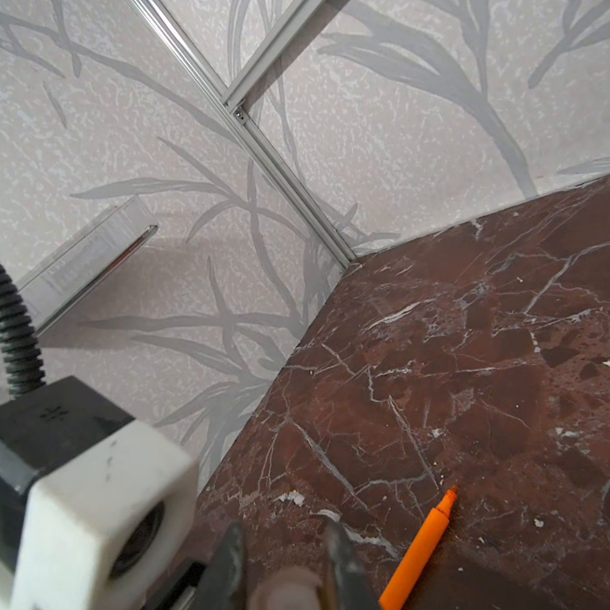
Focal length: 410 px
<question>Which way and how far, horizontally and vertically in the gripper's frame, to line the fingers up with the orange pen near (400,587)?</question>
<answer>right by 10 centimeters, down by 24 centimeters</answer>
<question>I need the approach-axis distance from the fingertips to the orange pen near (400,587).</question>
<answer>13 centimeters</answer>
